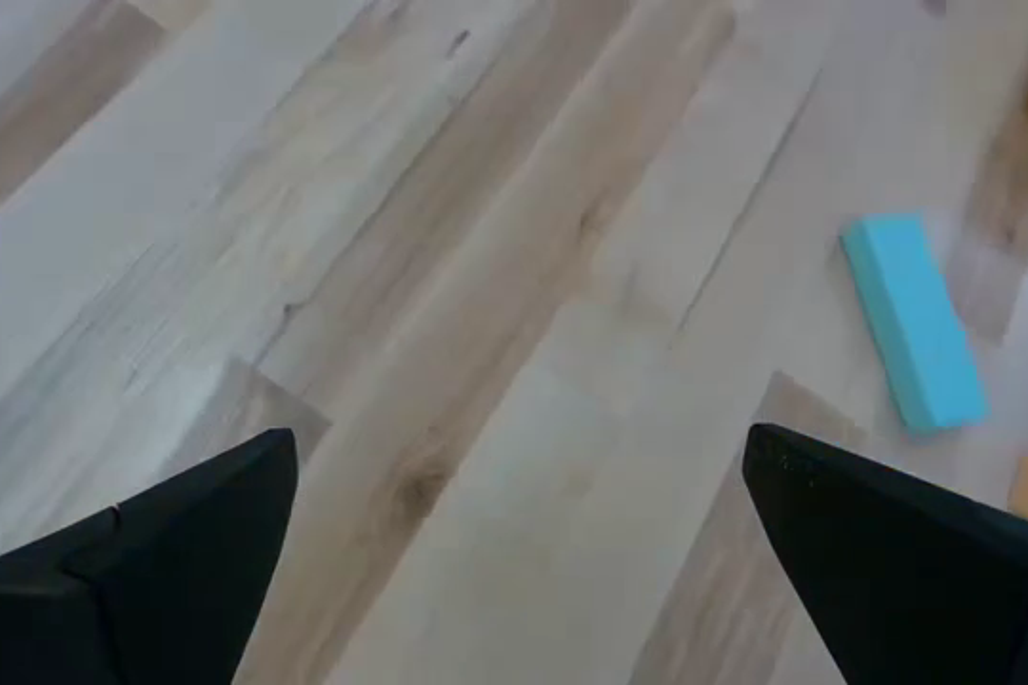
**Question:** In this image, is the cyan bar narrower than 6 cm?
**Answer:** yes

**Question:** Could you tell me how long the cyan bar is in the real world?
**Answer:** 9.1 cm

